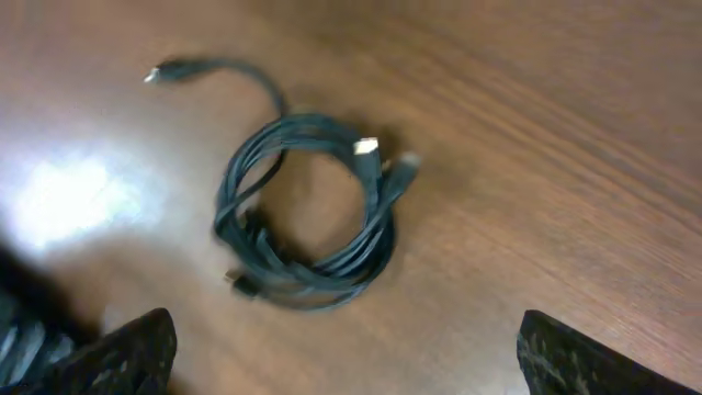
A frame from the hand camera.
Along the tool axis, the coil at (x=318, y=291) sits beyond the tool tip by 14.5 centimeters.
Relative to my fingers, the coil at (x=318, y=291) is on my left.
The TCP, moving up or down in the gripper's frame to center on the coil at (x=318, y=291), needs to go 10.8 centimeters down.
